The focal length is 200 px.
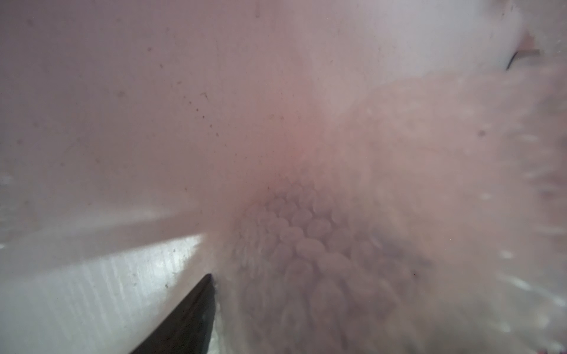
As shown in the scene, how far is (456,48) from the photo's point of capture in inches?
6.66

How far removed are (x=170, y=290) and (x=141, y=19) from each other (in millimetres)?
123

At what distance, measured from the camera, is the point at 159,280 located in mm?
107

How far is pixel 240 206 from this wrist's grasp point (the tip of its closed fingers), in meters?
0.046

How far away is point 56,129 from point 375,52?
0.167 meters

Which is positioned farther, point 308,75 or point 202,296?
point 308,75

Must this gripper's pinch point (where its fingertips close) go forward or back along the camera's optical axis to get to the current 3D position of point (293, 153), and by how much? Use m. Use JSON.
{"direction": "forward", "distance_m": 0.027}

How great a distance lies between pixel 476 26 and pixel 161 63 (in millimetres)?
252

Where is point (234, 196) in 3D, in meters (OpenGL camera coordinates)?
(-0.028, -0.012, -0.113)

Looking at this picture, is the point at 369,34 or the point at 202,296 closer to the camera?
the point at 202,296

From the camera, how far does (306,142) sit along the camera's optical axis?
12.4cm

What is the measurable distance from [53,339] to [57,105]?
0.100 m

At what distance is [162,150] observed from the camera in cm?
9.1

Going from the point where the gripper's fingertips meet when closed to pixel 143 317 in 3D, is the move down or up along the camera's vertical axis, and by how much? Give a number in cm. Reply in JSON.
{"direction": "down", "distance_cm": 2.3}

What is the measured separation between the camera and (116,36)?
75 mm

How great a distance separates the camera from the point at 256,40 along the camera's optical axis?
97mm

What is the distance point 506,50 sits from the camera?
0.209 metres

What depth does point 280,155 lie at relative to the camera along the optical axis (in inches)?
4.67

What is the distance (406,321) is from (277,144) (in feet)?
0.306

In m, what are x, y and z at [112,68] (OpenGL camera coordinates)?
(-0.066, 0.038, -0.076)

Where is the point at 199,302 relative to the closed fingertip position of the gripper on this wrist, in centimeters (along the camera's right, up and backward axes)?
(-3.3, 0.4, 1.8)

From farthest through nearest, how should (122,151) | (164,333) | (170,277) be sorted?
(170,277) → (122,151) → (164,333)

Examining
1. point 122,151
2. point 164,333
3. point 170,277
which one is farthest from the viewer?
point 170,277

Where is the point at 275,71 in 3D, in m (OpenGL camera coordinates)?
(-0.004, 0.051, -0.105)

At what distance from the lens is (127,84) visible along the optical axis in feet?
0.261

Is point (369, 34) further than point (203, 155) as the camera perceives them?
Yes

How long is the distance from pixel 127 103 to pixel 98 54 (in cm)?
1.7
